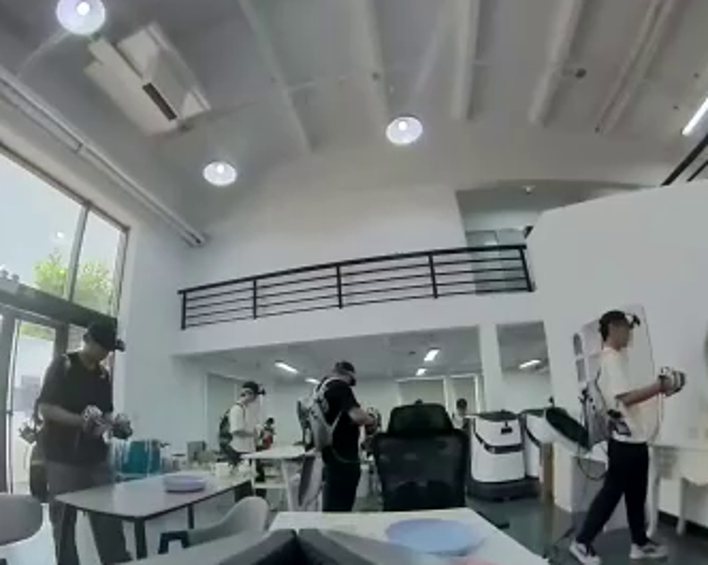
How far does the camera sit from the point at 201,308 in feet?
18.815

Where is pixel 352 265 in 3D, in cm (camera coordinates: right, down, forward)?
(-1.4, -28.8, 552.4)

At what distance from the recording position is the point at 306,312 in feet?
17.104

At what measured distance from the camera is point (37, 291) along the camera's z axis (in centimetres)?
296.6

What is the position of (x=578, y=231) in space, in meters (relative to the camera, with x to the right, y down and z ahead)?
(2.527, -0.689, 3.476)

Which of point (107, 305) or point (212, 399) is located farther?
point (212, 399)

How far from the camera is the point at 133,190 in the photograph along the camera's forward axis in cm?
456.5

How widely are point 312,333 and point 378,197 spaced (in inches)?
106.98

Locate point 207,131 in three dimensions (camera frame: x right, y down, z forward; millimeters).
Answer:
(-2451, -2816, 5399)

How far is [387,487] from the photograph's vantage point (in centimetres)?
141.7

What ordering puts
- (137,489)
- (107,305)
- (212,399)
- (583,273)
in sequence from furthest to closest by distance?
(212,399) > (107,305) > (583,273) > (137,489)

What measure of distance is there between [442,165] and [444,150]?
337 millimetres

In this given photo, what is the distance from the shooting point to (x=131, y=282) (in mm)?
4574

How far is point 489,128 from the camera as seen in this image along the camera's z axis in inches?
237.09

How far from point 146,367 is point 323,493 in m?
4.055

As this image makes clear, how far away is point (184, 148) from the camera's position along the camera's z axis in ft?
18.196

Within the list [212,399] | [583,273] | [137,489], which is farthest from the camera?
[212,399]

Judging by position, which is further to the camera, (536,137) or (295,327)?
(536,137)

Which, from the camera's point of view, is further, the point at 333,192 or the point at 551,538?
the point at 333,192

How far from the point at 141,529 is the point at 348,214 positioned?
5.580 m

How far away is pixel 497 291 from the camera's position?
4.977 metres

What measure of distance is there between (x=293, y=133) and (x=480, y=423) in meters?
5.560

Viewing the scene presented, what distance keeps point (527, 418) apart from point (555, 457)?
0.722 m
